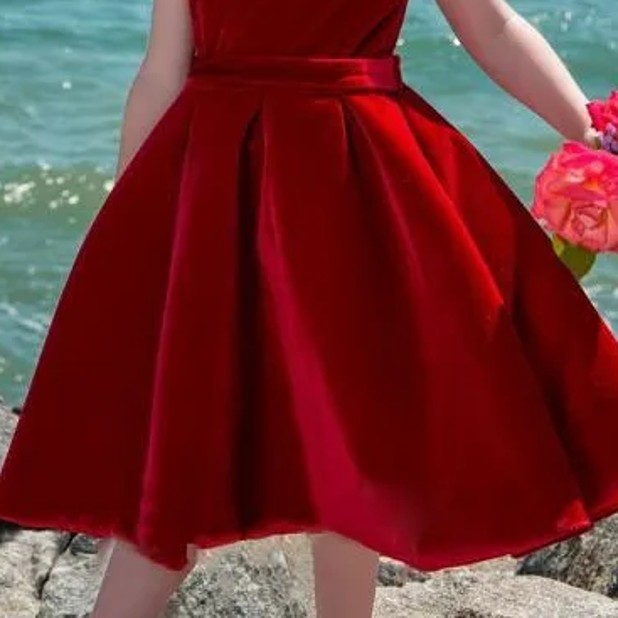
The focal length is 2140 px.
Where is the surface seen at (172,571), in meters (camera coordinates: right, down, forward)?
(-0.18, 0.34, 2.80)

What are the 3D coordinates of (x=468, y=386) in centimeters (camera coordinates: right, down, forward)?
(19, 9, 260)

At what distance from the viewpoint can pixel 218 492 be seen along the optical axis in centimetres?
265

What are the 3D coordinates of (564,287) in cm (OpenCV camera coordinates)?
(32, -3, 269)

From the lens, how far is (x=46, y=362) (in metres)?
2.74

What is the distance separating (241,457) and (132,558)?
0.24 meters

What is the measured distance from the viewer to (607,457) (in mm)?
2657

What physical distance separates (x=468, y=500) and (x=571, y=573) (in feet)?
4.80

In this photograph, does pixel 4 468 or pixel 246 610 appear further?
pixel 246 610

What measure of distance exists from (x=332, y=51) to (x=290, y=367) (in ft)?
1.38

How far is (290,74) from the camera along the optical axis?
2.72 m

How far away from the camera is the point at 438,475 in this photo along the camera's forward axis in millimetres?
2610

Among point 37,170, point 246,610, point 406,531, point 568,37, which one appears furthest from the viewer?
point 568,37

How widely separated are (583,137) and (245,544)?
1.02 m

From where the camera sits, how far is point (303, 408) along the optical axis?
261 centimetres

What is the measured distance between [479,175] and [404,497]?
1.37ft

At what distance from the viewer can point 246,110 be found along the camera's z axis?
2.71m

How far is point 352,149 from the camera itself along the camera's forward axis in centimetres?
268

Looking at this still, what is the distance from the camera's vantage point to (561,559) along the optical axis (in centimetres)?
405

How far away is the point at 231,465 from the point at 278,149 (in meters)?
0.40

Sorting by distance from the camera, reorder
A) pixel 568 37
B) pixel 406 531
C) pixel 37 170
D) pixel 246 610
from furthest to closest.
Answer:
pixel 568 37, pixel 37 170, pixel 246 610, pixel 406 531

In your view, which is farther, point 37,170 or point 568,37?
point 568,37

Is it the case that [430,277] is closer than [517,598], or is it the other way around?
[430,277]
